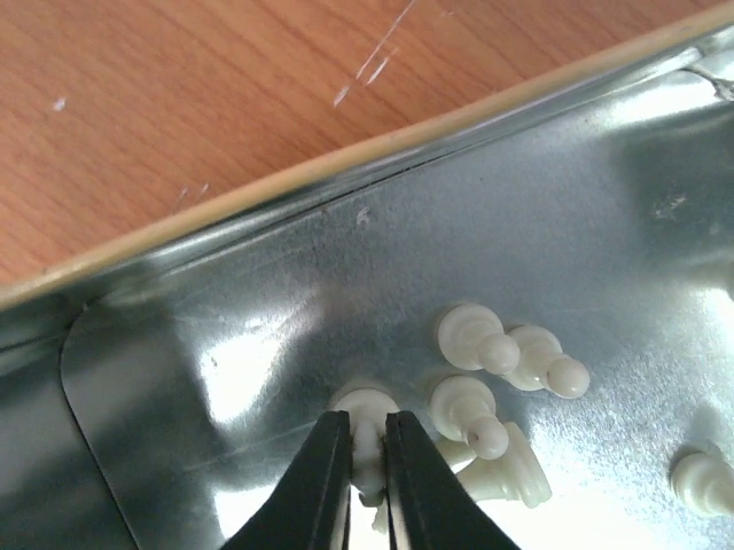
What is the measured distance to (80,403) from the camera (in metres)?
0.105

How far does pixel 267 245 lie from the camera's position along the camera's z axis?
0.107 m

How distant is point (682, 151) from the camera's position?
4.50 inches

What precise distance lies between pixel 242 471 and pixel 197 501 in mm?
13

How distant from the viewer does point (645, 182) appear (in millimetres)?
114

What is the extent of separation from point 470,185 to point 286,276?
5.0 centimetres

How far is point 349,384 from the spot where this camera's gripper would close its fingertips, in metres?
0.018

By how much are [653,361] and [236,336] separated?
10.7 cm

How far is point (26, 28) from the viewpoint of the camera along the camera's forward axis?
0.104m

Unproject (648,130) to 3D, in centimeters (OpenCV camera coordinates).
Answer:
(7.3, -3.7, 11.3)

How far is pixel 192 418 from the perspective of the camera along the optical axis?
10.8 centimetres

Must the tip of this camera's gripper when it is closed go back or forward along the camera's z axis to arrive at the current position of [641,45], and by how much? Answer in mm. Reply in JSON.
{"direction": "back", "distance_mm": 37}

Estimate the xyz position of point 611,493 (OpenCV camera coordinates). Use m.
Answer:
(0.066, 0.058, 0.118)

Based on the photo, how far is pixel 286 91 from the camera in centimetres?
11.0

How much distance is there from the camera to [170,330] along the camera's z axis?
0.106 metres

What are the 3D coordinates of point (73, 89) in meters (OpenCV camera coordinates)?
(-0.069, -0.044, 0.106)

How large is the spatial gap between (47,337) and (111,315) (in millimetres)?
14

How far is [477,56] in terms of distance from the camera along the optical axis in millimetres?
113

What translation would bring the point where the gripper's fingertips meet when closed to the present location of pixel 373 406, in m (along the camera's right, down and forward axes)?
(0.001, -0.004, 0.011)

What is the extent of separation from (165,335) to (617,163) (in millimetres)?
120

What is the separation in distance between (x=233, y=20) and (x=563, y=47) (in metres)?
0.084

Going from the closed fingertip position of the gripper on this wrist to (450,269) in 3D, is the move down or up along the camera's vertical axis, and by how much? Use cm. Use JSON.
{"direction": "up", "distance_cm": 3.6}
